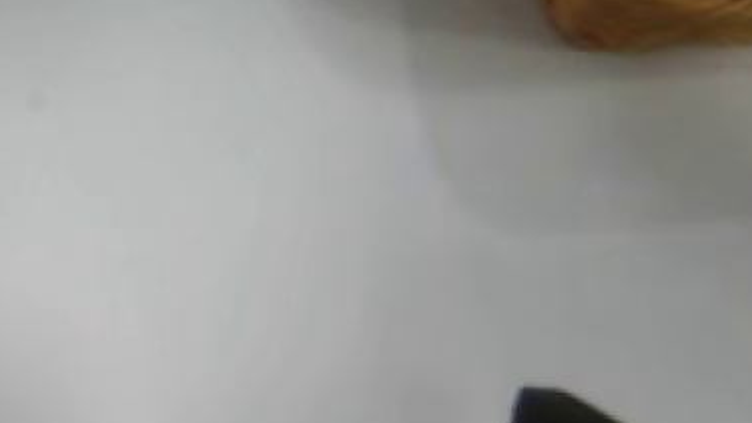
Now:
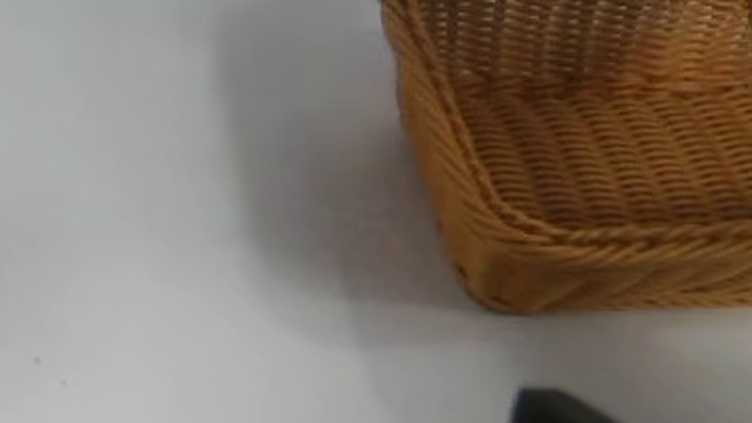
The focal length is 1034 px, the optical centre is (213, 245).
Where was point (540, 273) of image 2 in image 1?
[652, 17]
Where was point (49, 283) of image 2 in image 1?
[52, 0]
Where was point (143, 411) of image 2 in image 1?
[163, 162]
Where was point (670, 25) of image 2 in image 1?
out of view
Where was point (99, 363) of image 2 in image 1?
[112, 103]
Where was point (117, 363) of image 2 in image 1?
[133, 103]
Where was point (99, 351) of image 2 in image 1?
[112, 88]
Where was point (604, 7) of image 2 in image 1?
out of view
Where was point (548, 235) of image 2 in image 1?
out of view
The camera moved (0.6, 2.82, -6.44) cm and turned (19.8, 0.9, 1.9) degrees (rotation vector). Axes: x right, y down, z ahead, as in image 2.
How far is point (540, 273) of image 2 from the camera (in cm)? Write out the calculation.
Same point in image 1: (652, 17)
Lens distortion: small
With the camera's turn undone = (652, 17) rotated by (-19.8, -0.9, -1.9) degrees = (624, 365)
Parallax in y = 365 - 273 = 92 px
Pixels from centre = 365 - 245 = 120 px
Depth = (focal length · move down - pixels from centre · move ahead) / parallax = (1034 · 2.82 - 120 · (-6.44)) / 92 = (2915.88 - (-772.8)) / 92 = 3688.68 / 92 = 40.1 cm
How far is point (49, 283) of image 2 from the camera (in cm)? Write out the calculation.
Same point in image 1: (52, 0)
Lens distortion: small
With the camera's turn undone = (52, 0) rotated by (-19.8, -0.9, -1.9) degrees = (37, 368)
Parallax in y = 368 - 283 = 85 px
Pixels from centre = 368 - 245 = 123 px
Depth = (focal length · move down - pixels from centre · move ahead) / parallax = (1034 · 2.82 - 123 · (-6.44)) / 85 = (2915.88 - (-792.12)) / 85 = 3708 / 85 = 43.6 cm
